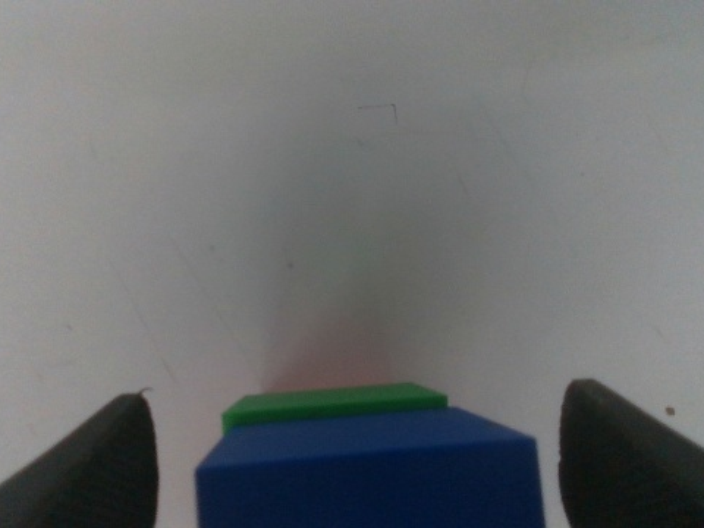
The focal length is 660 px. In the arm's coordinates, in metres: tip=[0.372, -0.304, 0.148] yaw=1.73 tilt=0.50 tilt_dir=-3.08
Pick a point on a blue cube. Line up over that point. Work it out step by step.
Blue cube: pixel (368, 473)
Going straight down, the gripper lands at: (343, 389)
Offset right in the picture: about 0.001 m
Offset up in the picture: about -0.010 m
Picture right, in the arm's axes = (cos(yaw), sin(yaw)) = (cos(1.73), sin(1.73)) = (-0.159, 0.987)
Picture up, in the arm's axes = (-sin(yaw), cos(yaw)) = (-0.987, -0.159)
Move = offset right * picture right + offset up * picture up = 0.001 * (-0.159, 0.987) + (-0.010) * (-0.987, -0.159) = (0.010, 0.003) m
Target = tip + move = (0.372, -0.304) + (0.010, 0.003) = (0.382, -0.301) m
Distance to move = sqrt(0.010^2 + 0.003^2) = 0.010 m
Lined up before the move (within 0.02 m)? 0.010 < 0.02, so yes
